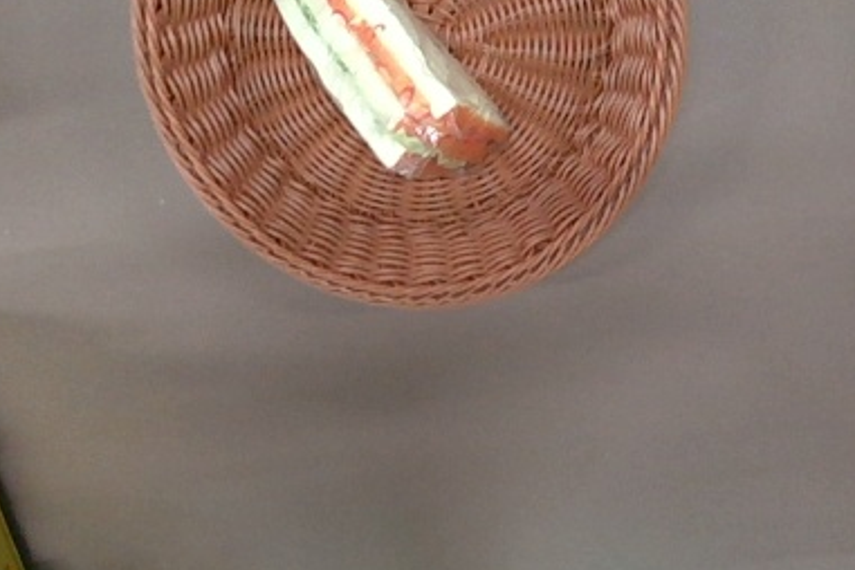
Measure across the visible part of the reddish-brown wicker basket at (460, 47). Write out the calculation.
Real span ≈ 29.0 cm
Edges: (138, 47), (683, 47)
Span in the image = 683 − 138 = 545 px
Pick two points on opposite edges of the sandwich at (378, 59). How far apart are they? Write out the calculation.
Real span ≈ 5.7 cm
Edges: (334, 100), (418, 23)
Span in the image = √((418 − 334)² + (100 − 23)²) = 114 px
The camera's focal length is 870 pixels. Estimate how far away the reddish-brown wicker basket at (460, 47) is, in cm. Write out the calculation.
Depth = focal length × real span ÷ span in the image = 870 × 29.0 ÷ 545 = 46.3 cm
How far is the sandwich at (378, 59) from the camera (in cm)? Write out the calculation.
Depth = focal length × real span ÷ span in the image = 870 × 5.7 ÷ 114 = 43.5 cm
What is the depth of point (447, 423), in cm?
61.1
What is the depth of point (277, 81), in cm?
51.0
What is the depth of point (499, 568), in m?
0.66
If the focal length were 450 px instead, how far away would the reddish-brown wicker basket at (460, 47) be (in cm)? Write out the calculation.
Depth = focal length × real span ÷ span in the image = 450 × 29.0 ÷ 545 = 23.9 cm
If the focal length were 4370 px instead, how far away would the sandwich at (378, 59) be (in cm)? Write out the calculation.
Depth = focal length × real span ÷ span in the image = 4370 × 5.7 ÷ 114 = 218.5 cm
